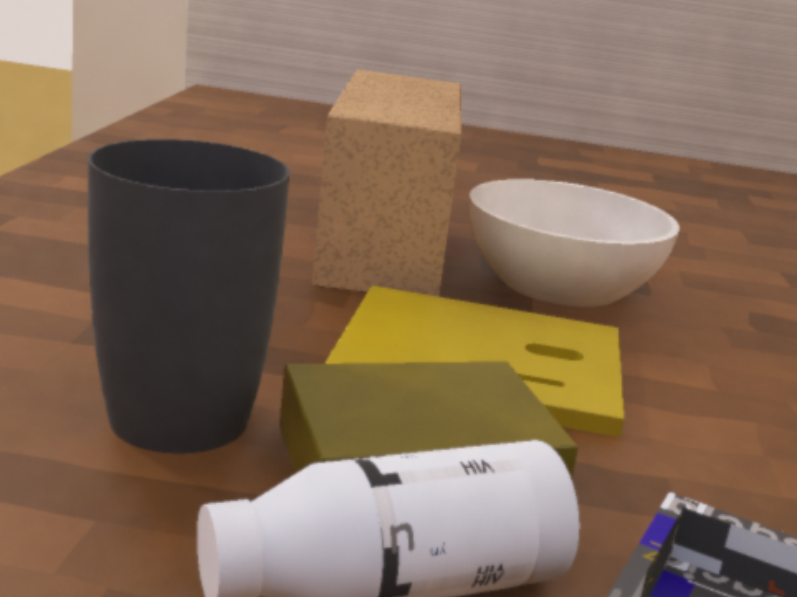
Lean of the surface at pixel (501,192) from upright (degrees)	8
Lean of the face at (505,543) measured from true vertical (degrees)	14
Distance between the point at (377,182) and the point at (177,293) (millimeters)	218
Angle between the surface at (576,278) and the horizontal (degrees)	62
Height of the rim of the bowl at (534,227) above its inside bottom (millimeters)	43
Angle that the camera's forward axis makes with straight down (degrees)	69
